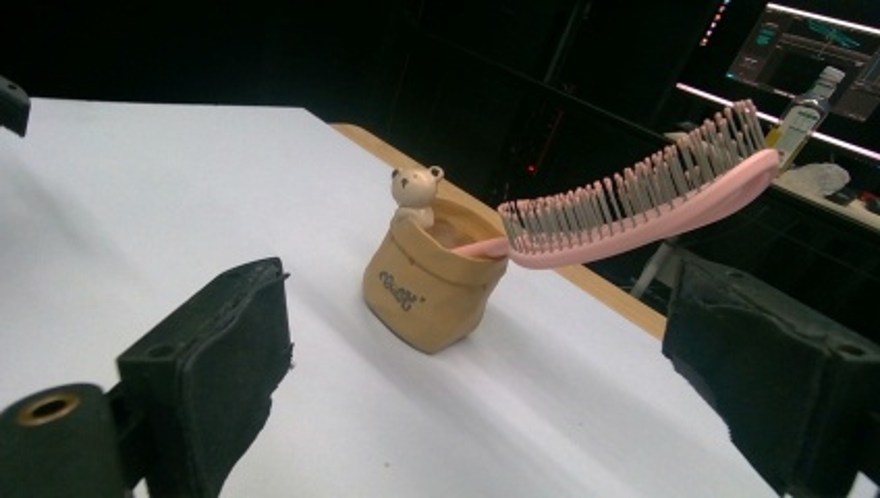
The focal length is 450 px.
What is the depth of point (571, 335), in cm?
36.6
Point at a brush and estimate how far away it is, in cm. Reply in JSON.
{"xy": [692, 183], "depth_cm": 16.8}
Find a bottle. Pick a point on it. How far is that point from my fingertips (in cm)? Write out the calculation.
Where the fingertips would meet: pixel (474, 275), depth ≈ 11.2 cm
Bottle: pixel (804, 115), depth ≈ 101.1 cm
Ahead = object depth − fingertip depth = 101.1 − 11.2 = 89.9 cm
Right of the fingertips ≈ 81.6 cm
Down from the fingertips ≈ -30.8 cm
Straight-line distance = √(ahead² + right² + down²) = √(89.9² + 81.6² + (-30.8)²) = 125.3 cm
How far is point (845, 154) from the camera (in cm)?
123.8
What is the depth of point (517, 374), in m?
0.303
